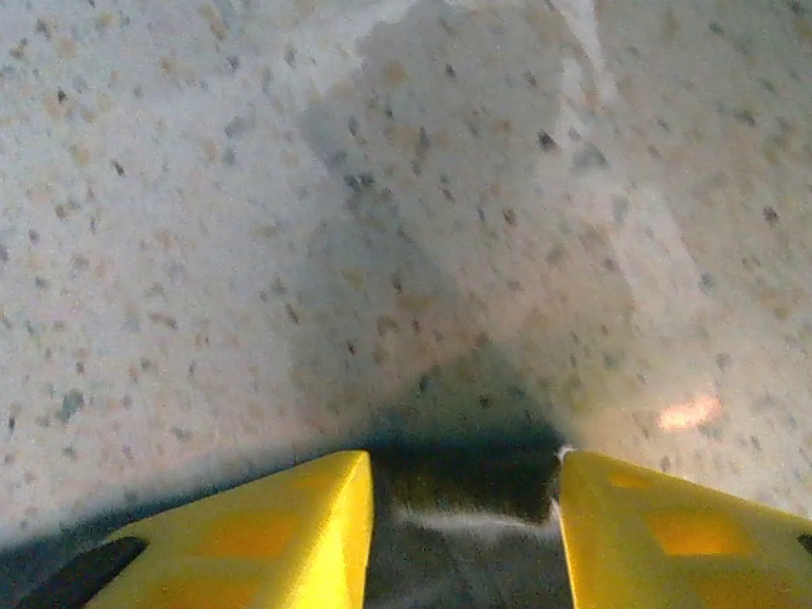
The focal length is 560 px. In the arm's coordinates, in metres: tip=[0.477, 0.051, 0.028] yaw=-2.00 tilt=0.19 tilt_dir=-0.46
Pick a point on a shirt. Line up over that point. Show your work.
Shirt: at (456, 552)
Where the gripper would land: (465, 441)
Offset right in the picture ≈ -0.001 m
Offset up in the picture ≈ -0.026 m
Picture right, in the arm's axes = (cos(yaw), sin(yaw)) = (cos(-2.00), sin(-2.00)) = (-0.416, -0.909)
Picture up, in the arm's axes = (-sin(yaw), cos(yaw)) = (0.909, -0.416)
Move = offset right × picture right + offset up × picture up = -0.001 × (-0.416, -0.909) + (-0.026) × (0.909, -0.416) = (-0.023, 0.012) m
Target = tip + move = (0.477, 0.051) + (-0.023, 0.012) = (0.454, 0.063) m
Length of the move = √((-0.023)² + 0.012²) = 0.026 m
Lined up already (within 0.02 m)? 0.026 ≥ 0.02, so no
